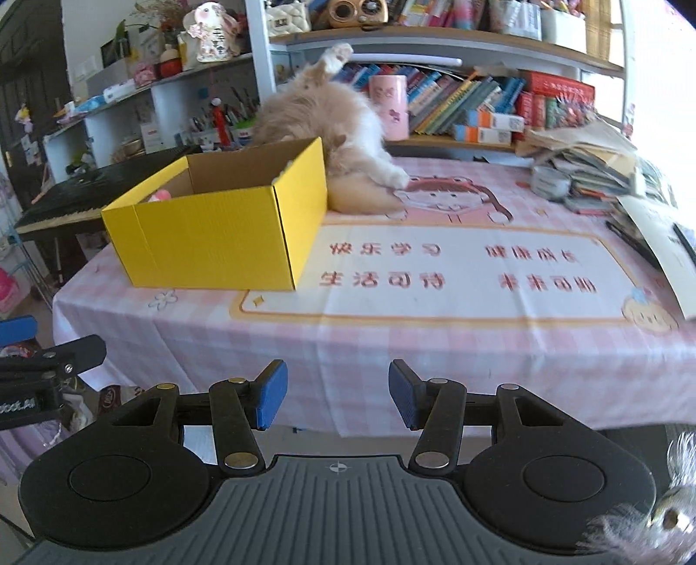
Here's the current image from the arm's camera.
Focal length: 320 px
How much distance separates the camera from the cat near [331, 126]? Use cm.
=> 49.2 cm
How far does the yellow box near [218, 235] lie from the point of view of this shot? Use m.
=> 0.307 m
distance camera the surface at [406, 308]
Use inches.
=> 12.1 in
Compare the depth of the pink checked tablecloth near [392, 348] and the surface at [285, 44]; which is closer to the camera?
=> The pink checked tablecloth near [392, 348]
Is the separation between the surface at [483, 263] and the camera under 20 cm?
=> No
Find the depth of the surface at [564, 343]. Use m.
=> 0.245 m
